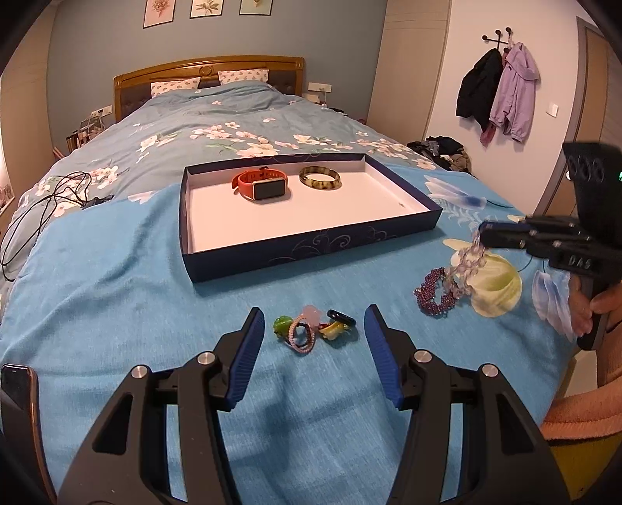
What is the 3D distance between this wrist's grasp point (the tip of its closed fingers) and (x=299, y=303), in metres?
0.05

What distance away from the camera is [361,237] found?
23.6 centimetres

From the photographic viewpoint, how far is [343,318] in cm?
16.1

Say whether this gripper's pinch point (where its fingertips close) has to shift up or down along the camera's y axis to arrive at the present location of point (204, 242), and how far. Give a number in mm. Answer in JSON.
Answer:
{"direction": "up", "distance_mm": 43}

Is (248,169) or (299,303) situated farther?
(248,169)

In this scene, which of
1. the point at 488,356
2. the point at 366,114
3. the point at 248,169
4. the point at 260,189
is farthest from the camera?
the point at 366,114

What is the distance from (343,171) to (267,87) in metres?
1.74

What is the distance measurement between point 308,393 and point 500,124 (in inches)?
69.15

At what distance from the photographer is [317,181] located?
0.32 m

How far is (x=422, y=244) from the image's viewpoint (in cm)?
26.4

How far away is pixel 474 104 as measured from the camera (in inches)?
44.24

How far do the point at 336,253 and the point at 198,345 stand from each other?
15.0 centimetres

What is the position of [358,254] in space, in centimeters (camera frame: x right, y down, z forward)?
(4.5, 0.4, 23.6)

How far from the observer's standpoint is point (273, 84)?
69.04 inches

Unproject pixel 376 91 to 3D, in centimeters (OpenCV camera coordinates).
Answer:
(69.9, -176.7, 217.8)

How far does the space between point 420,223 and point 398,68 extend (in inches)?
96.11

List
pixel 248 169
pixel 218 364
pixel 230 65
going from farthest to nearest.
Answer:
1. pixel 230 65
2. pixel 248 169
3. pixel 218 364

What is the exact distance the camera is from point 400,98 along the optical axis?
1909 millimetres

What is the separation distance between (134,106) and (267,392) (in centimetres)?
236.7

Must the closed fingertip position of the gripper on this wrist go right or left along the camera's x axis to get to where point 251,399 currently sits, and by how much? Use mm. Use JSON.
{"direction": "left", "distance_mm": 37}

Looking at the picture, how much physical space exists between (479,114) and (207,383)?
1.82 metres

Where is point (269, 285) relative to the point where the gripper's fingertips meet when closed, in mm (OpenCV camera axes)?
(-36, -6, 62)

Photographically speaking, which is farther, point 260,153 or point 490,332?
point 260,153

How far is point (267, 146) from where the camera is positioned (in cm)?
61.2

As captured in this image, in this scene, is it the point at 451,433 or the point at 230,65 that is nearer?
the point at 451,433

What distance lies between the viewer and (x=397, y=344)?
8.4 cm

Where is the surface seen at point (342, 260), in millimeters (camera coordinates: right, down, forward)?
(27, 9, 227)
